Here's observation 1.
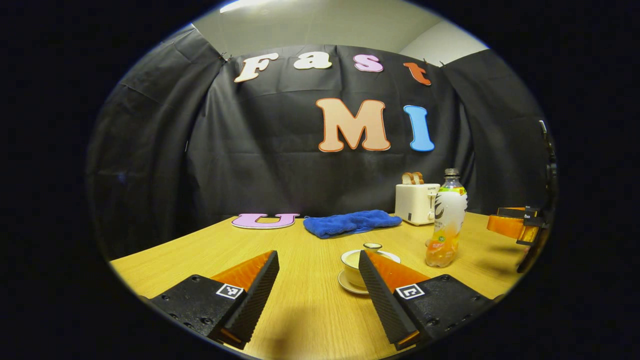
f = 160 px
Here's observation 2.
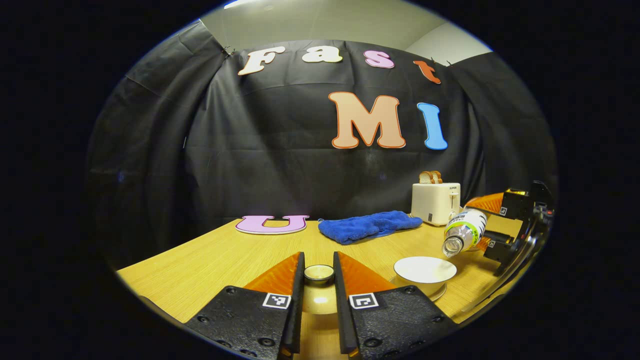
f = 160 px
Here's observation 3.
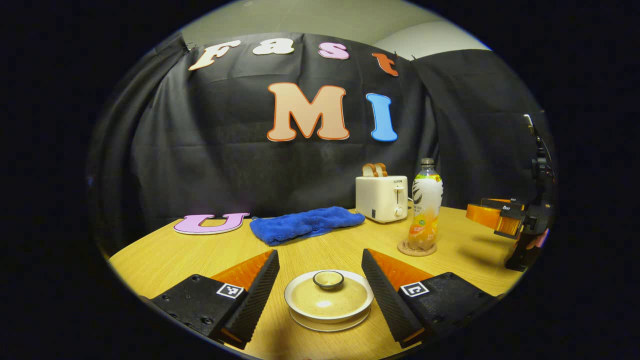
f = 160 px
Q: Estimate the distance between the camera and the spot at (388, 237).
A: 35.6cm.
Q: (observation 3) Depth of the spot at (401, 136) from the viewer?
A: 73.6cm.
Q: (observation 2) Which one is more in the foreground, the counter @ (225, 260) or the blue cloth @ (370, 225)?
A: The counter.
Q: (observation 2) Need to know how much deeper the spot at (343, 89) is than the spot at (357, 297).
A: 56.8cm.
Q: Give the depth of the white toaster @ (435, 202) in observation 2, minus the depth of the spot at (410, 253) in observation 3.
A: 19.5cm.
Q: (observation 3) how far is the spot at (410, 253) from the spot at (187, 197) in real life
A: 79.7cm.
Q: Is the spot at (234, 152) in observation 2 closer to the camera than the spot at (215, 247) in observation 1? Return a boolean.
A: False
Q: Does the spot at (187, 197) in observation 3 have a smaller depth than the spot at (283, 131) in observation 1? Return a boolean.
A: True
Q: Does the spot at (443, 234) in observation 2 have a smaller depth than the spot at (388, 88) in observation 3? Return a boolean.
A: True
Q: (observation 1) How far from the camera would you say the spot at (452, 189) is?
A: 19.0cm.
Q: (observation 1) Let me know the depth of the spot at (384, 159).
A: 71.8cm.
